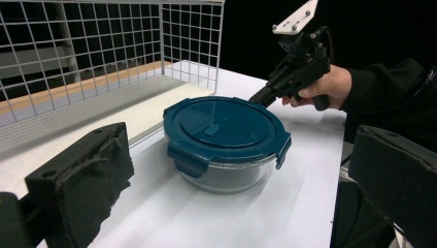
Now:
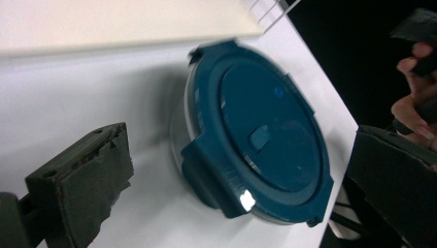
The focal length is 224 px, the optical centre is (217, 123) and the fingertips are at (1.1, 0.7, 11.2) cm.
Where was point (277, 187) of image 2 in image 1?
[234, 147]
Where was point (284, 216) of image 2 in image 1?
[239, 156]
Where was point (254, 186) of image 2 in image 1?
[212, 150]
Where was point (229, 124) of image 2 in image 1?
[189, 131]
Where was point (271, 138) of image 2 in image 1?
[221, 128]
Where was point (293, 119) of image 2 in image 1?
[239, 113]
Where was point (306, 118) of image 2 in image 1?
[250, 108]
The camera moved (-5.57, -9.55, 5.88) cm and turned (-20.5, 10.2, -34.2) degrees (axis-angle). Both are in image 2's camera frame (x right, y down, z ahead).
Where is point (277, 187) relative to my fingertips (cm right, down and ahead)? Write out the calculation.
In image 1: (234, 147)
Lens distortion: small
Without the rotation = (234, 147) rotated by (20.5, -10.2, 34.2) degrees = (203, 64)
Disparity in y = 64 - 187 = -123 px
Pixels from centre = 64 - 123 = -59 px
Depth = (focal length * move down - pixels from centre * move ahead) / disparity = (224 * (-9.55) - (-59) * 5.88) / (-123) = (-2139.2 - (-346.92)) / (-123) = -1792.28 / (-123) = 14.6 cm
Right of the camera = (x - centre x) * depth / focal length = (277 - 217) * 14.6 / 224 = 3.9 cm
Down from the camera = (y - centre y) * depth / focal length = (187 - 123) * 14.6 / 224 = 4.2 cm
From the fingertips = (right, down, depth) - fingertips = (3.9, 4.2, 14.6) - (1.1, 0.7, 11.2) = (2.8, 3.5, 3.4) cm
Between the fingers? no
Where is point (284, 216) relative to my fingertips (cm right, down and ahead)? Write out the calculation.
In image 1: (239, 156)
Lens distortion: small
Without the rotation = (239, 156) rotated by (20.5, -10.2, 34.2) degrees = (202, 74)
Disparity in y = 74 - 216 = -142 px
Pixels from centre = 74 - 123 = -49 px
Depth = (focal length * move down - pixels from centre * move ahead) / disparity = (224 * (-9.55) - (-49) * 5.88) / (-142) = (-2139.2 - (-288.12)) / (-142) = -1851.08 / (-142) = 13.0 cm
Right of the camera = (x - centre x) * depth / focal length = (284 - 217) * 13.0 / 224 = 3.9 cm
Down from the camera = (y - centre y) * depth / focal length = (216 - 123) * 13.0 / 224 = 5.4 cm
From the fingertips = (right, down, depth) - fingertips = (3.9, 5.4, 13.0) - (1.1, 0.7, 11.2) = (2.8, 4.7, 1.8) cm
Between the fingers? no
